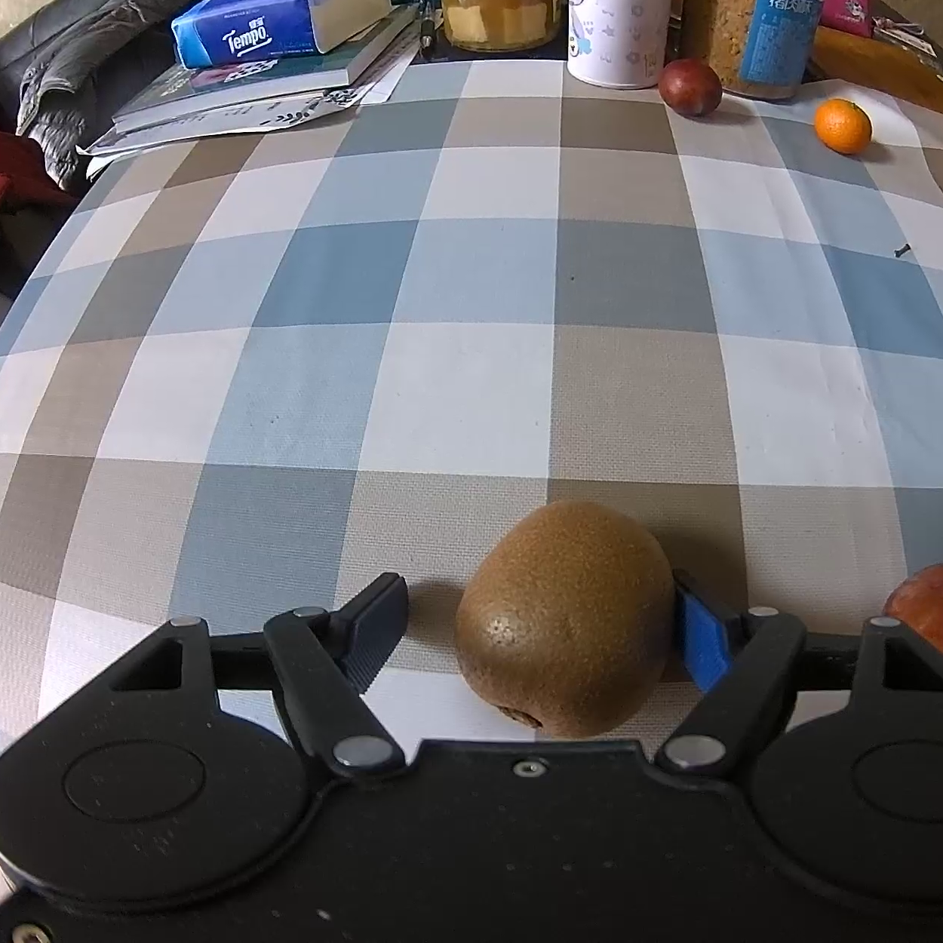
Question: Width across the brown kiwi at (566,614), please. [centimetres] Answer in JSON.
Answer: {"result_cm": 4.8}

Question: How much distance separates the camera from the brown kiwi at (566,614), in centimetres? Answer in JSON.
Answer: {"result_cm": 11.3}

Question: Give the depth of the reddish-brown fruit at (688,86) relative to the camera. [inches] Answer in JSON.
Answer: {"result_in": 10.7}

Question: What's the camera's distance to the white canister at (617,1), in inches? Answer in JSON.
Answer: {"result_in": 9.9}

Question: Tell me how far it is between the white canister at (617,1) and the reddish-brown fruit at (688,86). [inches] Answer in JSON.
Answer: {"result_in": 2.8}

